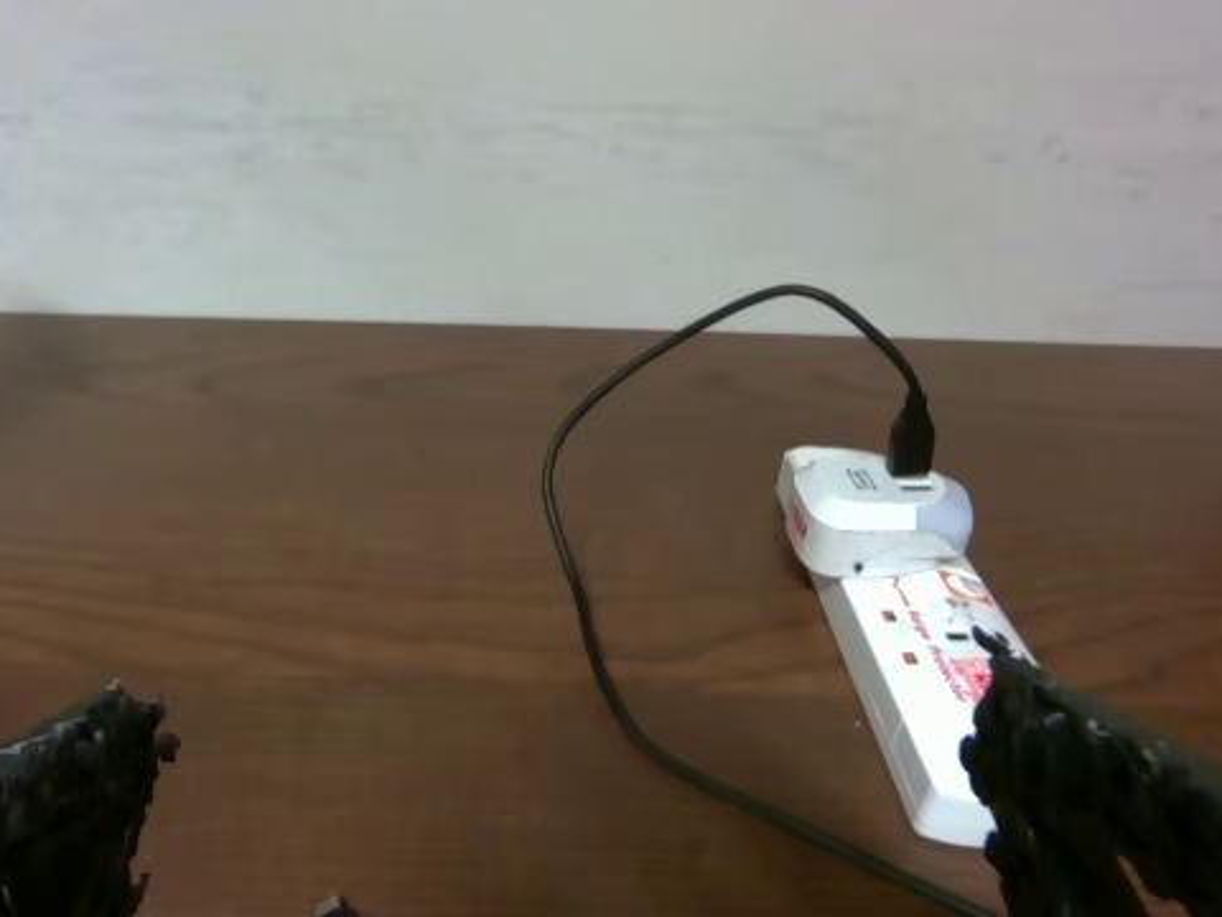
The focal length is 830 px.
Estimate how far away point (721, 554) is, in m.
0.385
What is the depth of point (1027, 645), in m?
0.335
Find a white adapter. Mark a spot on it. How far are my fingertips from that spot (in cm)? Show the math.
Where the fingertips would meet: at (538, 758), depth ≈ 9.5 cm
White adapter: at (879, 526), depth ≈ 32.9 cm
Forward = object depth - fingertip depth = 32.9 - 9.5 = 23.4 cm
Right of the fingertips ≈ 13.6 cm
Down from the fingertips ≈ -0.6 cm
Distance = √(forward² + right² + down²) = √(23.4² + 13.6² + (-0.6)²) = 27.1 cm
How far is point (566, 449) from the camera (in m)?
0.461
